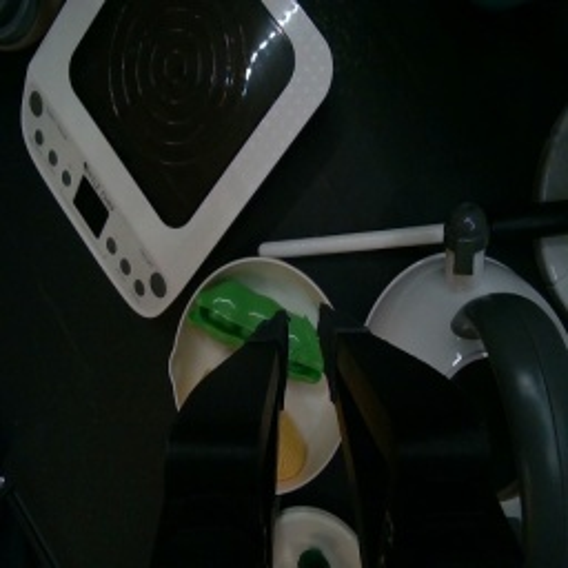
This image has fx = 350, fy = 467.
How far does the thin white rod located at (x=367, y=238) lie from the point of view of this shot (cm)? 22.9 cm
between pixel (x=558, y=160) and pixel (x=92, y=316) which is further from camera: pixel (x=92, y=316)
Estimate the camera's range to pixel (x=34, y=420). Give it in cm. 30.2 cm
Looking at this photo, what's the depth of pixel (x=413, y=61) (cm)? 22.9 cm
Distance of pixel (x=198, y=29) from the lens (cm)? 23.3 cm
